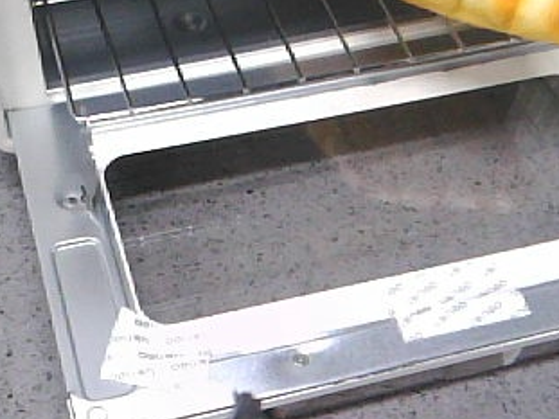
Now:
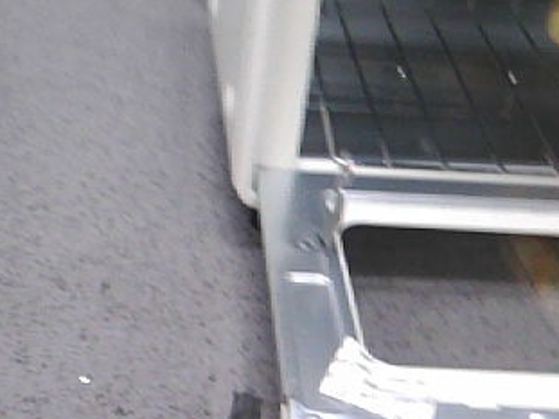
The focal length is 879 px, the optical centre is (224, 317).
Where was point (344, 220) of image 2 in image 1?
[105, 159]
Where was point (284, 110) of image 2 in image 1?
[12, 52]
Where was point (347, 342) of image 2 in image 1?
[122, 314]
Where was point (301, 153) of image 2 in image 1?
[50, 83]
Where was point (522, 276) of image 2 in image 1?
[301, 150]
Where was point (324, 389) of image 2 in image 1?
[104, 374]
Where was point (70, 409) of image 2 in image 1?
out of view
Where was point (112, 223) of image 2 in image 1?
out of view
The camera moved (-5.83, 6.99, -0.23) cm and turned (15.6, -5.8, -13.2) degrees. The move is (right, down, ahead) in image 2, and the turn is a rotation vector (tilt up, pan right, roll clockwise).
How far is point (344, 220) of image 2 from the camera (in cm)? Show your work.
Same point in image 1: (105, 159)
Lens distortion: small
With the camera's turn undone = (105, 159) rotated by (-15.6, 5.8, 13.2) degrees = (207, 386)
Parallax in y = 386 - 220 = 166 px
Pixels from centre = 386 - 317 = 69 px
Depth = (focal length * move down - pixels from centre * move ahead) / parallax = (879 * 6.99 - 69 * (-0.23)) / 166 = (6144.21 - (-15.87)) / 166 = 6160.08 / 166 = 37.1 cm
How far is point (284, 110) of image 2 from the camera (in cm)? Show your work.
Same point in image 1: (12, 52)
Lens distortion: small
With the camera's turn undone = (12, 52) rotated by (-15.6, 5.8, 13.2) degrees = (147, 271)
Parallax in y = 271 - 110 = 161 px
Pixels from centre = 271 - 317 = -46 px
Depth = (focal length * move down - pixels from centre * move ahead) / parallax = (879 * 6.99 - (-46) * (-0.23)) / 161 = (6144.21 - 10.58) / 161 = 6133.63 / 161 = 38.1 cm
